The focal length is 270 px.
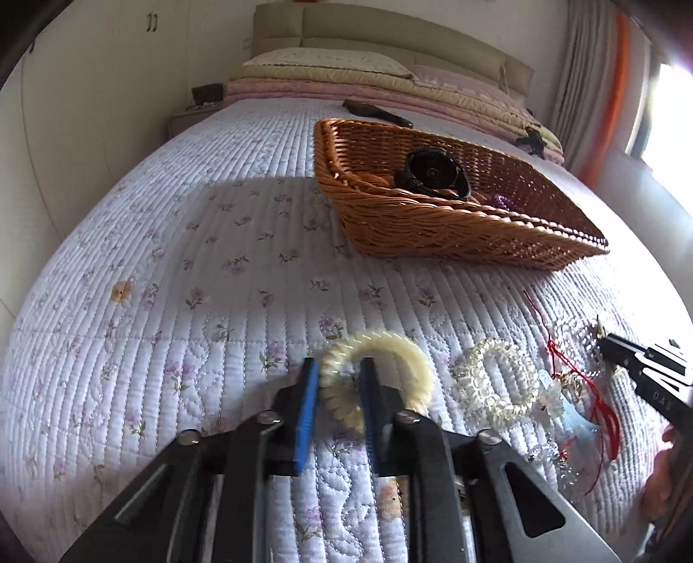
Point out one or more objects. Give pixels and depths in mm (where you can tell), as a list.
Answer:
- quilt [173, 260]: 165 mm
- cream coil hair tie [381, 368]

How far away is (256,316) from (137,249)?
13.1 centimetres

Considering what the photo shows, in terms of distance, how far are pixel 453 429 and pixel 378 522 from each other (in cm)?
5.7

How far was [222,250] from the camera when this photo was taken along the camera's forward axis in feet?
0.58

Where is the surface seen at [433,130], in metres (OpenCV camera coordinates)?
(0.262, -0.468, 0.618)

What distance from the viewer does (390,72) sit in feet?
2.64

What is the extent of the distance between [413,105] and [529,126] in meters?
0.65

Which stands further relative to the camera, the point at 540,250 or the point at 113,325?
the point at 540,250

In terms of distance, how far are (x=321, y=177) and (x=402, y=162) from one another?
0.569ft

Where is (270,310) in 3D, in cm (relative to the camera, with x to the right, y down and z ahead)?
(-4.0, 0.8, 14.7)

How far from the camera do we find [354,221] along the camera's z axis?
0.15 meters

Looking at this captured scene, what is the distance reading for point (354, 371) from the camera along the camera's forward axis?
126mm

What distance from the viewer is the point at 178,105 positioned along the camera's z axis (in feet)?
3.79

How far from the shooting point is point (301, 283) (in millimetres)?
164

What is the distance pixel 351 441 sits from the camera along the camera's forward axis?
0.345 feet

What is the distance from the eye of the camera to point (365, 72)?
0.79 metres

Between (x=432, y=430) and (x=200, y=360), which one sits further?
(x=200, y=360)

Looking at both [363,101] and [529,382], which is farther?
[363,101]
